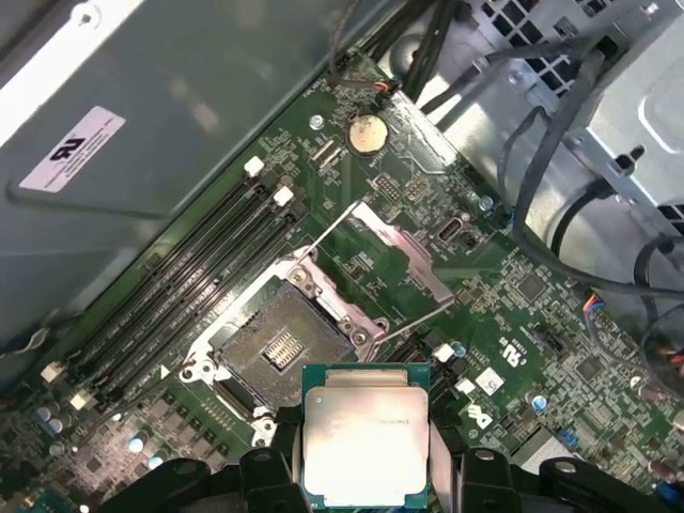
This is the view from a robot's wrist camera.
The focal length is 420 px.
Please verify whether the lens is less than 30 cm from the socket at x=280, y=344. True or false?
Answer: True.
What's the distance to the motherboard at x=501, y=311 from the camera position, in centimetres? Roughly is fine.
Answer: 24 cm.
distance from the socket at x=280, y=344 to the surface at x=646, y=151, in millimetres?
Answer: 186 mm.
